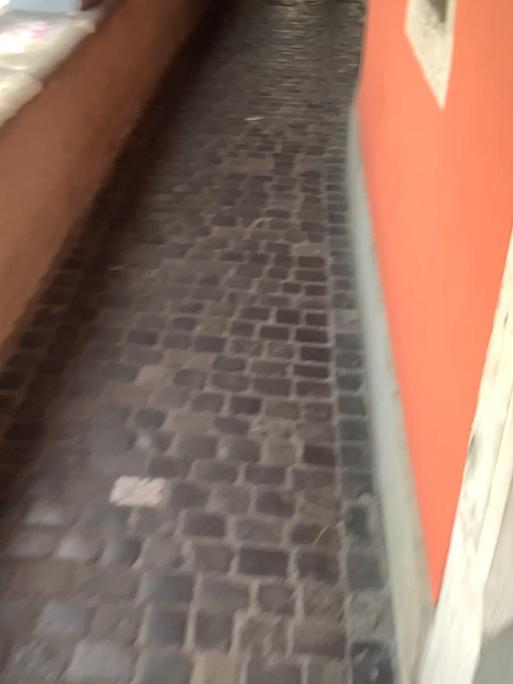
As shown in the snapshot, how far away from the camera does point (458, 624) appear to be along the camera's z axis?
1.31 m

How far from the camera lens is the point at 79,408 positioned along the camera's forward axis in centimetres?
236

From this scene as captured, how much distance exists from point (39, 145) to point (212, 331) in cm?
78

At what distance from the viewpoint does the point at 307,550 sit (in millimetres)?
1961

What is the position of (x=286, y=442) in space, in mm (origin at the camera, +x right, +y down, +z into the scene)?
(73, 248, 2269)

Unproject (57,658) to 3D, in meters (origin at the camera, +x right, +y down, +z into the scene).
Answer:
(-0.36, 0.58, 1.68)

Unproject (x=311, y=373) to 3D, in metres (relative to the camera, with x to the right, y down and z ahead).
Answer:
(0.15, 0.09, 2.53)

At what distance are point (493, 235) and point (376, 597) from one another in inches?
33.6

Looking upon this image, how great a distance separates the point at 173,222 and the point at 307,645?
1.95m

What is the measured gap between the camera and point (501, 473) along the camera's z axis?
1.11 m

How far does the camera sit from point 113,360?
8.36 feet

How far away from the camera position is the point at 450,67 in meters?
1.65

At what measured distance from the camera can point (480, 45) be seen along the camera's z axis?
1421mm

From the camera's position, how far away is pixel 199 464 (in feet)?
7.16

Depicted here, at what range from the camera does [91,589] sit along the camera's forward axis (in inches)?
72.1

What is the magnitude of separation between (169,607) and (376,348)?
86 cm

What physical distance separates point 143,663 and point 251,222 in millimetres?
1996
